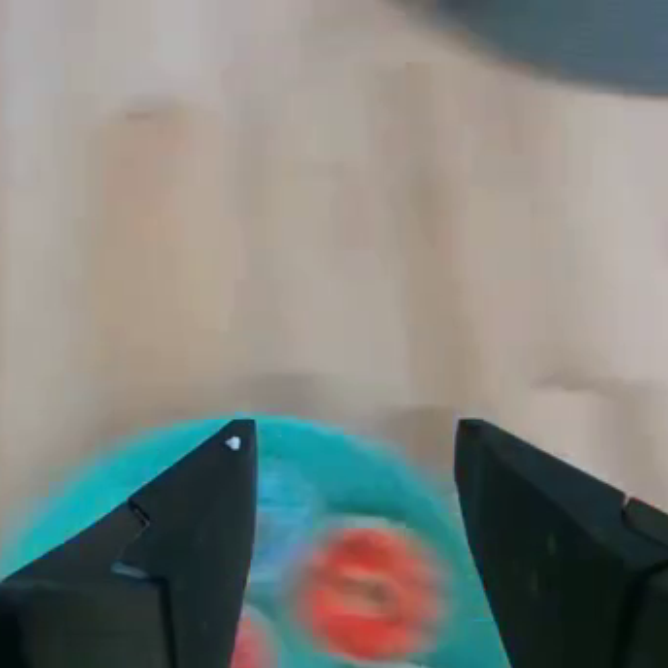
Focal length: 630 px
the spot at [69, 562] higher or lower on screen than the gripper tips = lower
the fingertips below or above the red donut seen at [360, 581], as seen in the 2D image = above
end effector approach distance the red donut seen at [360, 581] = 94 mm
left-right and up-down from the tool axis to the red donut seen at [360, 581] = 8 mm right and 109 mm down
